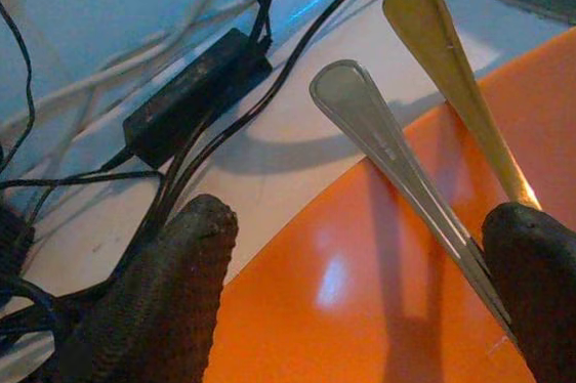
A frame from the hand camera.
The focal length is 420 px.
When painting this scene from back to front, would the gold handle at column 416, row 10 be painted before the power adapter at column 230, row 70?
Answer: No
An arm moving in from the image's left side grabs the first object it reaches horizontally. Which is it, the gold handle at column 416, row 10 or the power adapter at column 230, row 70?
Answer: The power adapter
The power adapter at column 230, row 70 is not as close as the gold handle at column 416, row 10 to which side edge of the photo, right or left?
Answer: Right
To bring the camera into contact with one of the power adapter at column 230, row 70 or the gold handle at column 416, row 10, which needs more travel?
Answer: The power adapter
